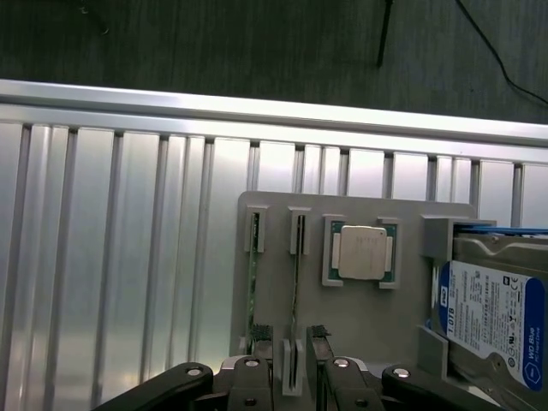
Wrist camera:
Q: From this vantage point, how far off is the grey holder tray at [377, 335]?
A: It's 28.6 cm away.
Q: From this vantage point, how far off is the loose CPU chip at [360, 253]?
A: It's 27.5 cm away.
Q: From this vantage point, how far off is point [535, 384]?
A: It's 17.5 cm away.
Q: From this vantage point, how far off is the ribbed metal table at [111, 256]?
A: It's 28.7 cm away.
Q: From this vantage point, how far off is the blue-labelled hard drive at [493, 322]?
A: It's 20.7 cm away.
Q: From this vantage point, how far off is point [513, 54]?
A: It's 120.8 cm away.
